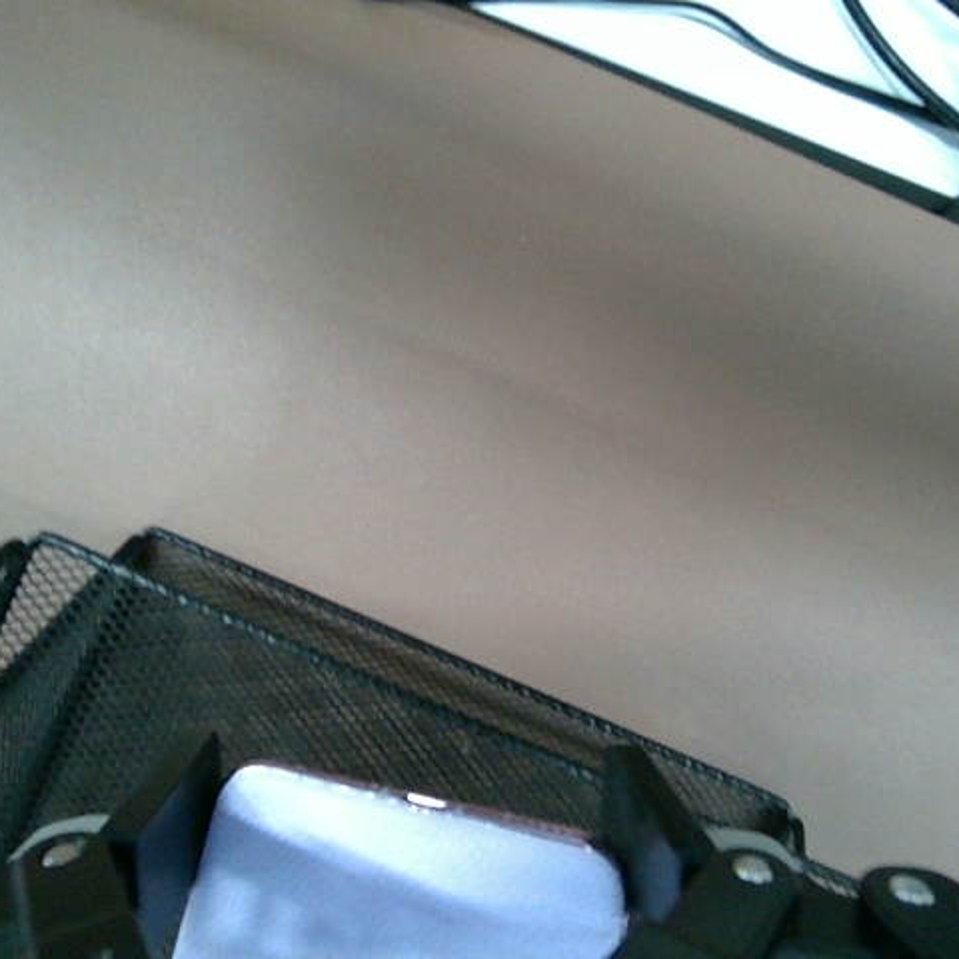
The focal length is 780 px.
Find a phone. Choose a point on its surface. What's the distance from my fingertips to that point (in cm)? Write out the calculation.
Where the fingertips would meet: at (421, 764), depth ≈ 16.4 cm
Phone: at (322, 868), depth ≈ 12.8 cm
Forward = object depth − fingertip depth = 12.8 − 16.4 = -3.6 cm
Right of the fingertips ≈ -1.4 cm
Down from the fingertips ≈ 0.4 cm
Straight-line distance = √(forward² + right² + down²) = √((-3.6)² + (-1.4)² + 0.4²) = 3.9 cm
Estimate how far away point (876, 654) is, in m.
0.27
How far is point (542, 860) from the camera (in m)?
0.13
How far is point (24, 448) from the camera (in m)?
0.26
